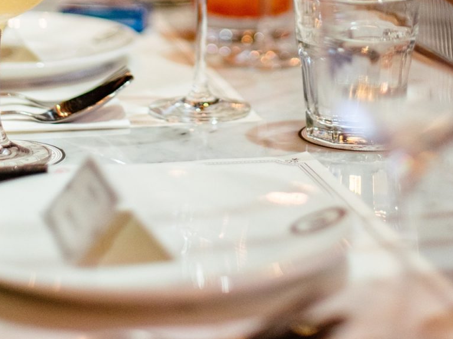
Find the real distance, not the image one, between the white dinner plate located at (183, 219) and the place card located at (99, 223). Give it in centimetres.

About 4.7 centimetres apart.

Checking: how far is the white dinner plate located at (183, 219) from my camera right now (centimetres)?

The white dinner plate located at (183, 219) sits about 95.1 centimetres away.

How much distance separates the camera from the place card located at (99, 223) (centimetres)?

The place card located at (99, 223) sits about 93.3 centimetres away.

